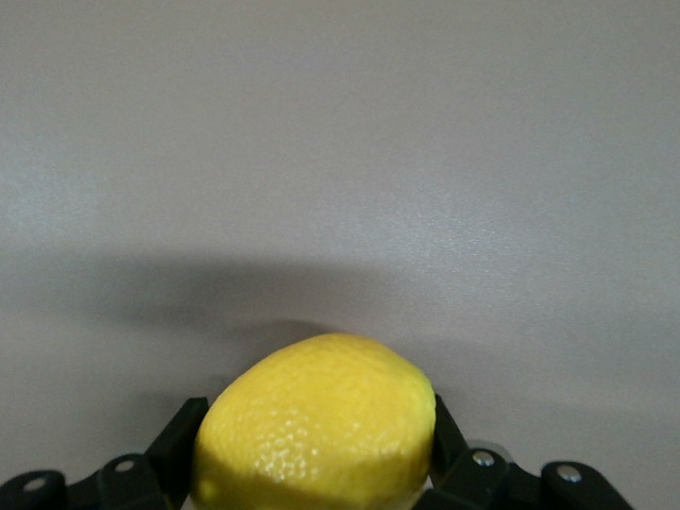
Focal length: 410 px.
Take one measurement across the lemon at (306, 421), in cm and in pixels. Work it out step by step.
True size ~ 7.2 cm
Endpoints: (203, 421), (434, 421)
Size in the image = 434 - 203 = 231 px
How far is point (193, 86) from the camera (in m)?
0.184
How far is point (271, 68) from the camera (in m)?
0.184
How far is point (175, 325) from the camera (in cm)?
18.2
